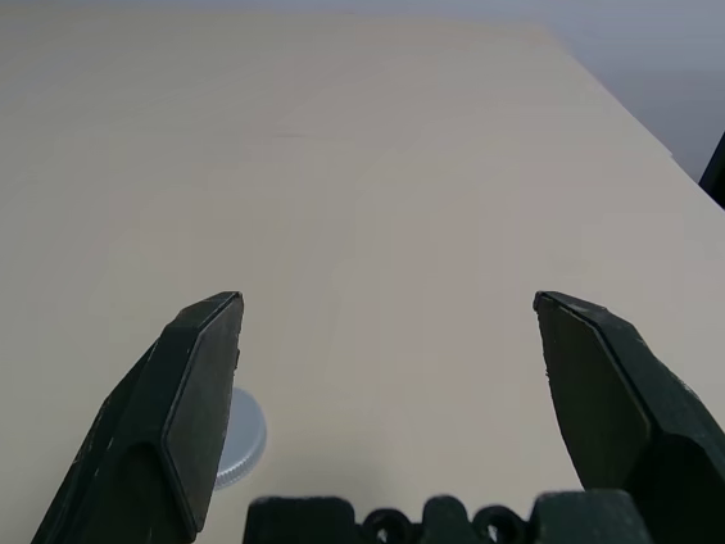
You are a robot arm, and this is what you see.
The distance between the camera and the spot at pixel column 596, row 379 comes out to 9 cm.
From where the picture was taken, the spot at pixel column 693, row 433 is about 7 cm away.
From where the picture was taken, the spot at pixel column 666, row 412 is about 8 cm away.
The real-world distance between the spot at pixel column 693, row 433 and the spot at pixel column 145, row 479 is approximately 8 cm.
